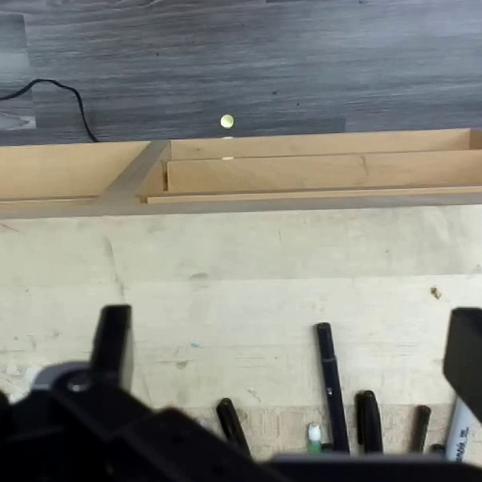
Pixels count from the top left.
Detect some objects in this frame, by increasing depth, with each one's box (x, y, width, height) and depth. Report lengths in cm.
black pen: [315, 323, 35, 130], 38.1 cm
black pen: [355, 390, 28, 63], 39.3 cm
black pen: [409, 405, 22, 48], 39.5 cm
green and white marker: [308, 423, 14, 30], 40.2 cm
wooden board: [171, 129, 297, 31], 111.8 cm

